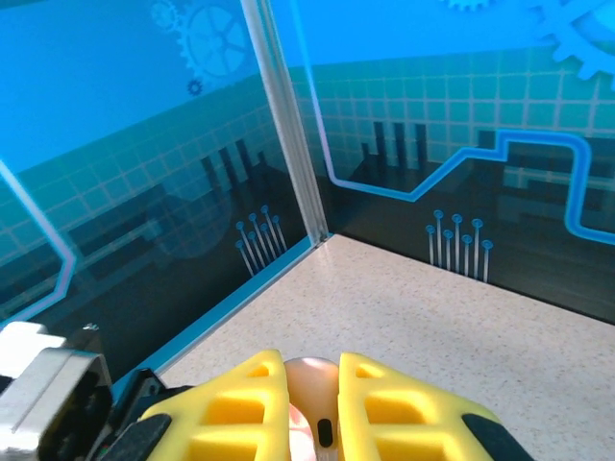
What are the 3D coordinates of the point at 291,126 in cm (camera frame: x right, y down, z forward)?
(-3.8, -24.0, 83.6)

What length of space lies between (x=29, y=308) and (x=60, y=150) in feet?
0.84

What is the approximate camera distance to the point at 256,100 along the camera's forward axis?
2.575 ft

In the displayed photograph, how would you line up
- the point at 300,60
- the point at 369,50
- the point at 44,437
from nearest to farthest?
the point at 44,437, the point at 369,50, the point at 300,60

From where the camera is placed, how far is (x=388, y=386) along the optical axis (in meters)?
0.07

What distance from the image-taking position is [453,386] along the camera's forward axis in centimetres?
54.7

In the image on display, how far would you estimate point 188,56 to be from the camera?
0.67m

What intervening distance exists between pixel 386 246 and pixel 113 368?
2.006 feet

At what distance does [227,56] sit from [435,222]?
51.1 cm

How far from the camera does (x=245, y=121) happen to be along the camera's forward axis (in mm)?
781

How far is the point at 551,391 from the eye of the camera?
50.9 cm

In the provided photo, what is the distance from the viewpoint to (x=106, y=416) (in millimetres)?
170

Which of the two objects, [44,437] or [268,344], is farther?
[268,344]

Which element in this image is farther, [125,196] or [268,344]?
[268,344]

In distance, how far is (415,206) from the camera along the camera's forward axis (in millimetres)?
733

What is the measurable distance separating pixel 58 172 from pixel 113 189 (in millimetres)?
85

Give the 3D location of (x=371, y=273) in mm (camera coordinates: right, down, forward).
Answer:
(133, 82, 800)
